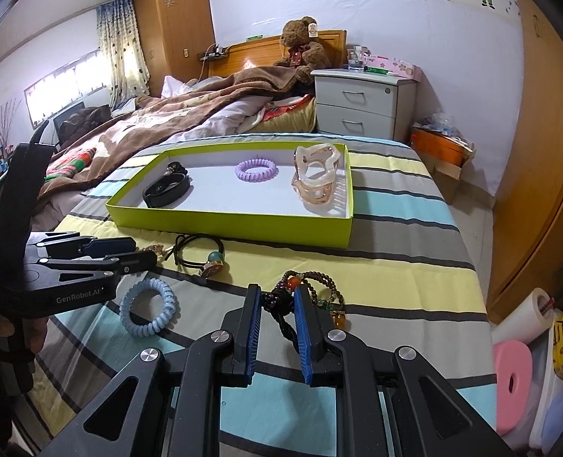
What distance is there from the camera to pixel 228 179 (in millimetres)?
289

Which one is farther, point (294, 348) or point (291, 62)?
point (291, 62)

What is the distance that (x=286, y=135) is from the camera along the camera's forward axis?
39.6cm

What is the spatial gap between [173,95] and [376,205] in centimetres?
197.0

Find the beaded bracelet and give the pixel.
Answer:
[311,284]

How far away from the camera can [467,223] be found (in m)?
0.889

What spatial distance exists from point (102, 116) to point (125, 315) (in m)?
2.632

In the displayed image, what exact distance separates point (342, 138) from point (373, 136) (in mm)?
651

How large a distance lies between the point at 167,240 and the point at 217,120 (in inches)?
25.20

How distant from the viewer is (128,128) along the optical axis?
2.791 feet

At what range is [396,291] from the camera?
0.504 ft

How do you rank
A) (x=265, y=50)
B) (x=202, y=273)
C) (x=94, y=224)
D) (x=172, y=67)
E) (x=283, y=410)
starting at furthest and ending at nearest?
1. (x=172, y=67)
2. (x=265, y=50)
3. (x=94, y=224)
4. (x=202, y=273)
5. (x=283, y=410)

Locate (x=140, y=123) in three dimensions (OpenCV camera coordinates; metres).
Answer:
(-0.808, -0.614, 1.059)

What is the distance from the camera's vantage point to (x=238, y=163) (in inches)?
12.47

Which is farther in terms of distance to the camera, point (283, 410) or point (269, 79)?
point (269, 79)

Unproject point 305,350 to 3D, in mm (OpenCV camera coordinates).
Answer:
(9, 42, 71)

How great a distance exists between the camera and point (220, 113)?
2.464ft

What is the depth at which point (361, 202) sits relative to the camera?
9.34 inches
